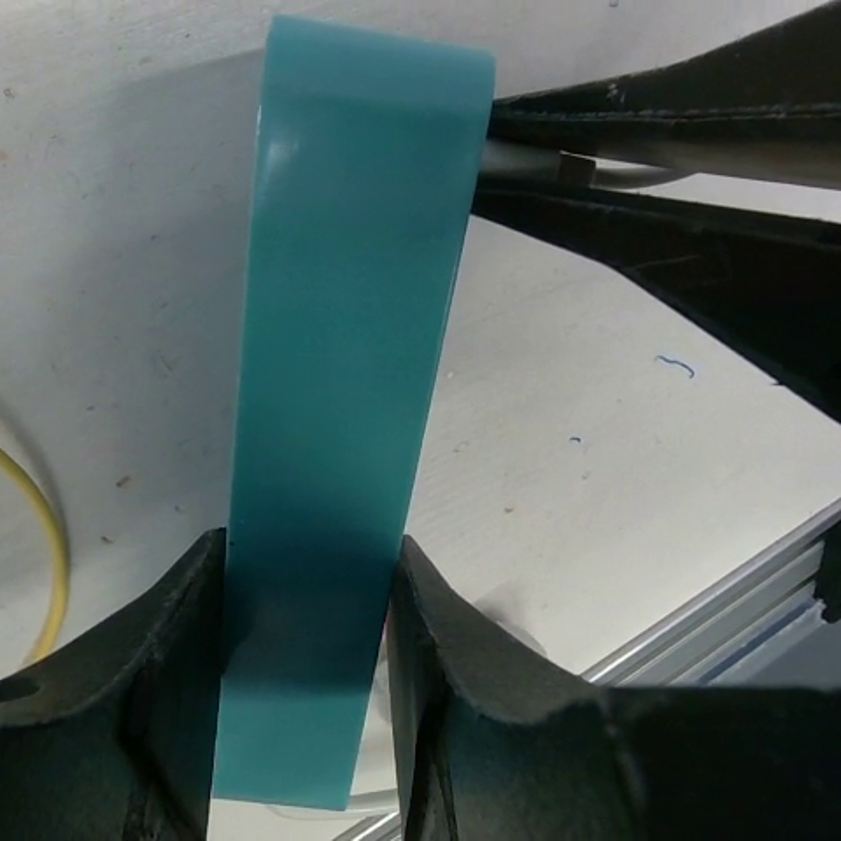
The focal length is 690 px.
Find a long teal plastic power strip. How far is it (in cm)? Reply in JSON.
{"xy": [375, 118], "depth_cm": 9.1}
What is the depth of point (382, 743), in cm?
24.5
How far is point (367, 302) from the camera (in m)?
0.102
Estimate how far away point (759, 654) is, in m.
0.365
